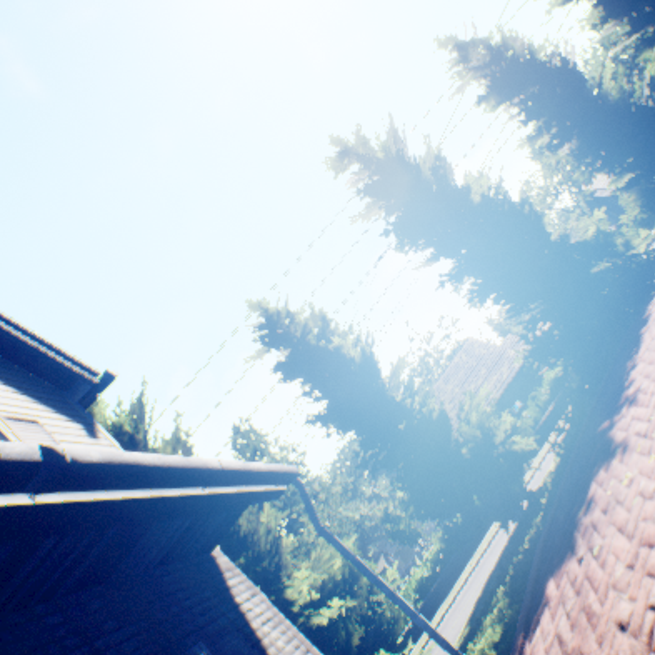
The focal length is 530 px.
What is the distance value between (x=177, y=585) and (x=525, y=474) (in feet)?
82.7

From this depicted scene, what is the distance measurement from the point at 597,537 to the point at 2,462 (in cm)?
474

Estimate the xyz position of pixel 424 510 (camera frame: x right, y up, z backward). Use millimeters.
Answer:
(2559, -4489, -13933)

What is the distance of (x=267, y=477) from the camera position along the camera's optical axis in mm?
6816

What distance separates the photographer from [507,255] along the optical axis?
13.7 m

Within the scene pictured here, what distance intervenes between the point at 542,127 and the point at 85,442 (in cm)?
1489

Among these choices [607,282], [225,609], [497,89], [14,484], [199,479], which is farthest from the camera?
[497,89]

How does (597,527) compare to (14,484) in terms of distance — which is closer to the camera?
(14,484)

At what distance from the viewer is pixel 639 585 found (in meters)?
3.69

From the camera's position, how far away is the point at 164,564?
6.63 m

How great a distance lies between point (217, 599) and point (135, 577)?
3.87ft

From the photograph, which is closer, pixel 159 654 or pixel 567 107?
pixel 159 654

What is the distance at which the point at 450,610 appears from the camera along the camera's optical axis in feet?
80.4

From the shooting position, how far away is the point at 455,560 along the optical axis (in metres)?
29.0

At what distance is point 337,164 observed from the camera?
16.4 meters

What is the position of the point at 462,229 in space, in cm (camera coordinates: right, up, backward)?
(415, 302, -1546)

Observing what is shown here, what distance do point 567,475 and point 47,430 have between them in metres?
6.95

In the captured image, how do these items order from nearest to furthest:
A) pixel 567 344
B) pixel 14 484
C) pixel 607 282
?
pixel 14 484 → pixel 607 282 → pixel 567 344

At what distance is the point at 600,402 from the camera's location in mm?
8684

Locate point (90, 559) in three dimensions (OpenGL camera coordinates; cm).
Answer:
(-188, -185, -506)

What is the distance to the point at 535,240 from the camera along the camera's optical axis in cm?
1429

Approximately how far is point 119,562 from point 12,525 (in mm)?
2472

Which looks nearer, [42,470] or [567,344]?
[42,470]
